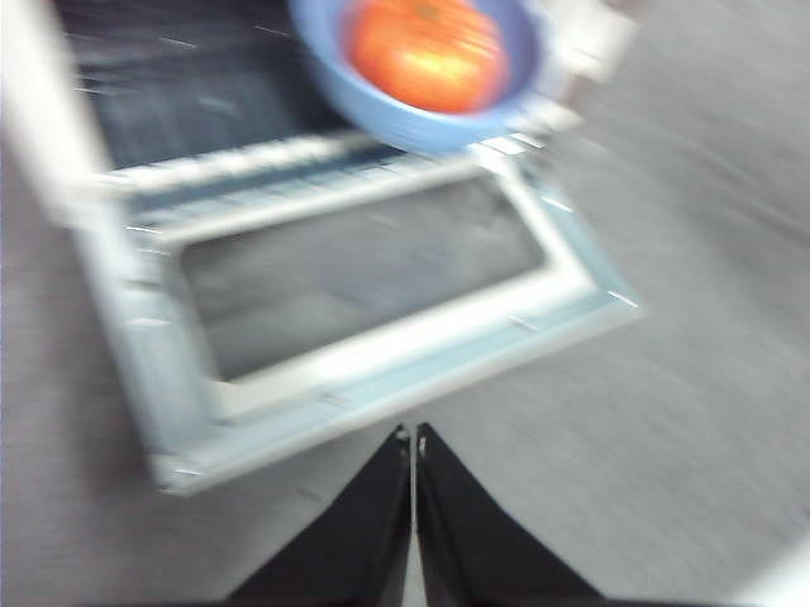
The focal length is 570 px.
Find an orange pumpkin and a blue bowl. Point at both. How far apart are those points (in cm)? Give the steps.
Orange pumpkin: at (434, 53), depth ≈ 32.7 cm
Blue bowl: at (400, 125), depth ≈ 31.1 cm
Offset in the image plane ≈ 5.0 cm
Depth offset = 32.7 - 31.1 = 1.6 cm
Straight-line distance = sqrt(offset in the image plane^2 + depth offset^2) = sqrt(5.0^2 + 1.6^2) = 5.2 cm
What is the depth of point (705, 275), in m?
0.454
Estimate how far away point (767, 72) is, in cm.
62.0
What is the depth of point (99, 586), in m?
0.265
